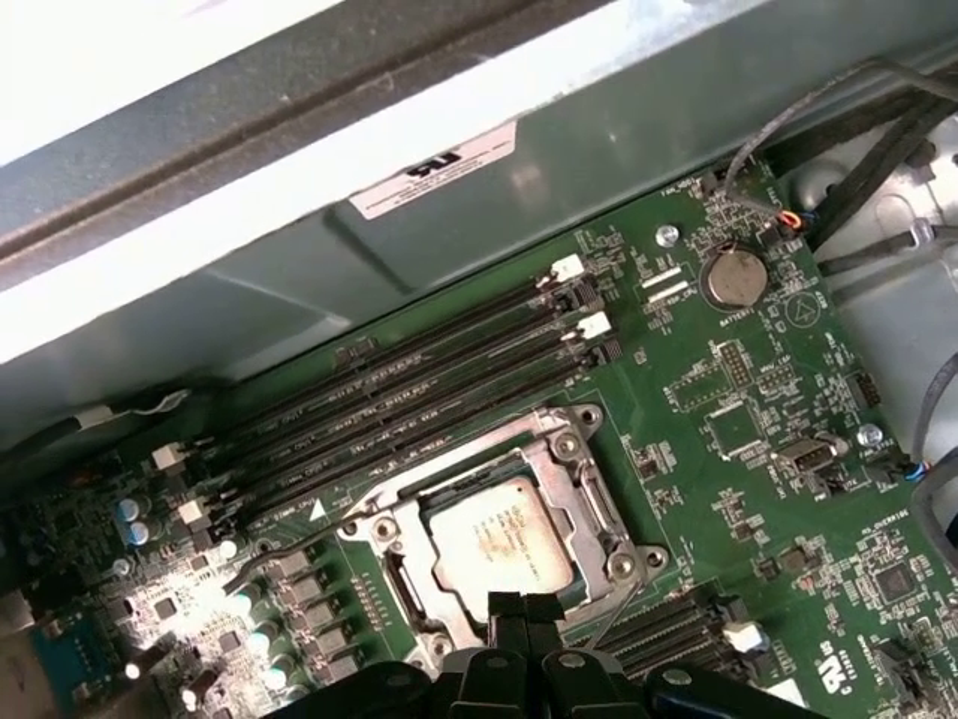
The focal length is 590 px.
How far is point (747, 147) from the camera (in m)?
0.179
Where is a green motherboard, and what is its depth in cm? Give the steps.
Pixel: (653, 366)
Opposite edges: (119, 447), (897, 447)
Size in the image = 897 - 119 = 778 px
Actual size ~ 28.1 cm
Depth = focal length * actual size / size in the image = 590 * 28.1 / 778 = 21.3 cm
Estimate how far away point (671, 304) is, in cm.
21.0
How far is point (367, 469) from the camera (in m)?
0.208
